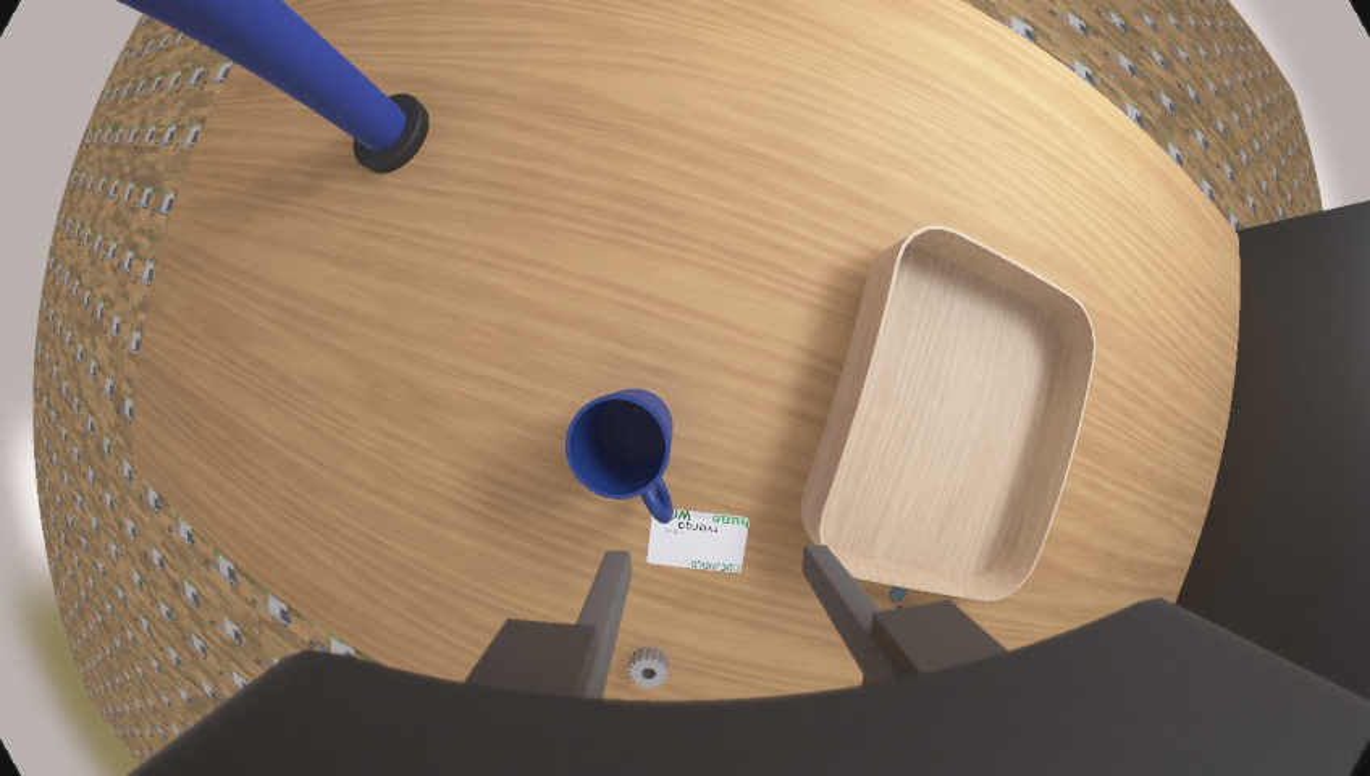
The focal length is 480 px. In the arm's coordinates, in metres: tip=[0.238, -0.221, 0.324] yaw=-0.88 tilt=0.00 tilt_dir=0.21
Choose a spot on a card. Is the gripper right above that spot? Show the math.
Card: pixel (698, 540)
Where the gripper would land: (693, 437)
Gap right in the image ~ 0.004 m
Gap up in the image ~ -0.093 m
Image right, in the arm's axes = (cos(yaw), sin(yaw)) = (cos(-0.88), sin(-0.88)) = (0.637, -0.771)
Image up, in the arm's axes = (-sin(yaw), cos(yaw)) = (0.771, 0.637)
Move = gap right * image right + gap up * image up = 0.004 * (0.637, -0.771) + (-0.093) * (0.771, 0.637) = (-0.069, -0.062) m
New position = tip + move = (0.238, -0.221) + (-0.069, -0.062) = (0.169, -0.283) m
Length of the move = sqrt((-0.069)**2 + (-0.062)**2) = 0.093 m
Lined up (within 0.02 m)? 0.093 >= 0.02, so no
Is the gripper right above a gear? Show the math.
Gear: pixel (648, 673)
Where the gripper would land: (693, 437)
Gap right in the image ~ -0.044 m
Gap up in the image ~ -0.231 m
Image right, in the arm's axes = (cos(yaw), sin(yaw)) = (cos(-0.88), sin(-0.88)) = (0.637, -0.771)
Image up, in the arm's axes = (-sin(yaw), cos(yaw)) = (0.771, 0.637)
Move = gap right * image right + gap up * image up = -0.044 * (0.637, -0.771) + (-0.231) * (0.771, 0.637) = (-0.206, -0.113) m
New position = tip + move = (0.238, -0.221) + (-0.206, -0.113) = (0.032, -0.334) m
Length of the move = sqrt((-0.206)**2 + (-0.113)**2) = 0.235 m
Lined up (within 0.02 m)? 0.235 >= 0.02, so no
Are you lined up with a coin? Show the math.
Coin: pixel (897, 594)
Where the gripper would land: (693, 437)
Gap right in the image ~ 0.202 m
Gap up in the image ~ -0.163 m
Image right, in the arm's axes = (cos(yaw), sin(yaw)) = (cos(-0.88), sin(-0.88)) = (0.637, -0.771)
Image up, in the arm's axes = (-sin(yaw), cos(yaw)) = (0.771, 0.637)
Move = gap right * image right + gap up * image up = 0.202 * (0.637, -0.771) + (-0.163) * (0.771, 0.637) = (0.003, -0.260) m
New position = tip + move = (0.238, -0.221) + (0.003, -0.260) = (0.241, -0.481) m
Length of the move = sqrt(0.003**2 + (-0.260)**2) = 0.260 m
Lined up (within 0.02 m)? 0.260 >= 0.02, so no
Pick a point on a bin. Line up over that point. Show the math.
Bin: pixel (950, 421)
Where the gripper would land: (693, 437)
Gap right in the image ~ 0.246 m
Gap up in the image ~ 0.009 m
Image right, in the arm's axes = (cos(yaw), sin(yaw)) = (cos(-0.88), sin(-0.88)) = (0.637, -0.771)
Image up, in the arm's axes = (-sin(yaw), cos(yaw)) = (0.771, 0.637)
Move = gap right * image right + gap up * image up = 0.246 * (0.637, -0.771) + 0.009 * (0.771, 0.637) = (0.164, -0.184) m
New position = tip + move = (0.238, -0.221) + (0.164, -0.184) = (0.402, -0.405) m
Length of the move = sqrt(0.164**2 + (-0.184)**2) = 0.246 m
Lined up already (within 0.02 m)? 0.246 >= 0.02, so no
